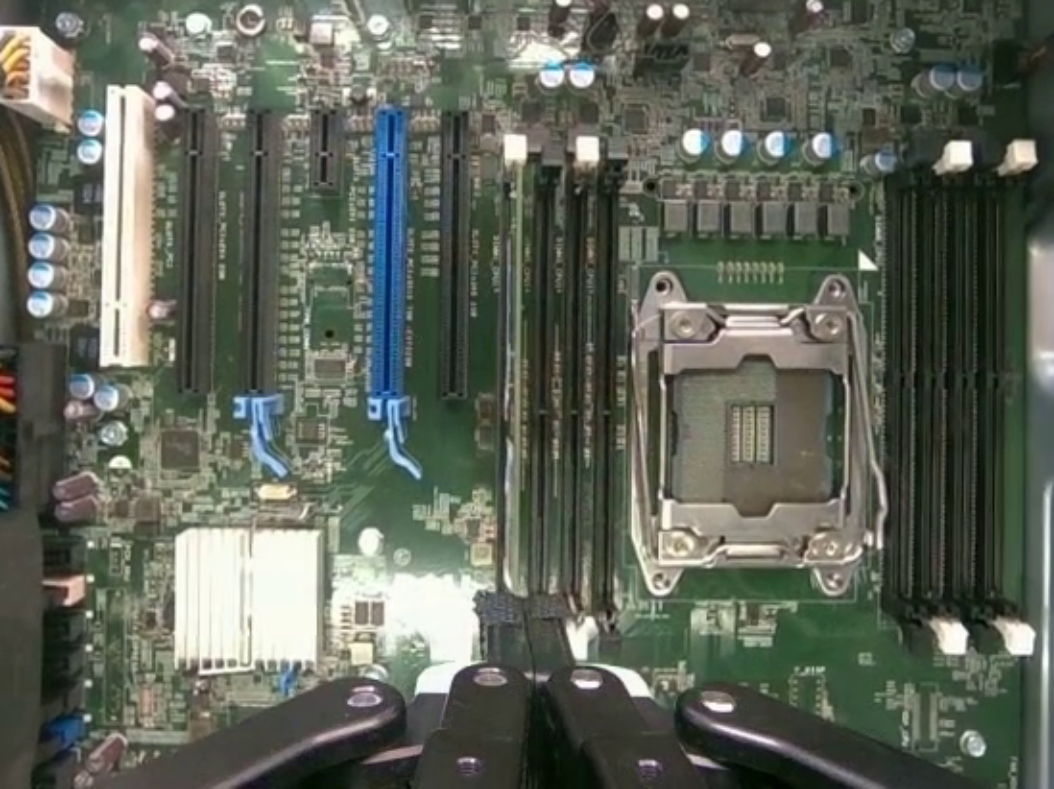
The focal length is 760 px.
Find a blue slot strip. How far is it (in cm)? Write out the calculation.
Position in the image: (384, 394)
Edge pixels: (381, 108), (395, 463)
Span in the image = sqrt((395 - 381)^2 + (463 - 108)^2) = 355 px
Physical span ≈ 11.0 cm
Distance from the camera = focal length * physical span / span in the image = 760 * 11.0 / 355 = 23.5 cm
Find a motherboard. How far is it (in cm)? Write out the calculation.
Position in the image: (565, 288)
Edge pixels: (69, 362), (1019, 369)
Span in the image = sqrt((1019 - 69)^2 + (369 - 362)^2) = 950 px
Physical span ≈ 30.9 cm
Distance from the camera = focal length * physical span / span in the image = 760 * 30.9 / 950 = 24.7 cm
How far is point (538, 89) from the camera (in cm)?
24.7
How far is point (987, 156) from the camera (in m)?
0.230
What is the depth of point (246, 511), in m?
0.244
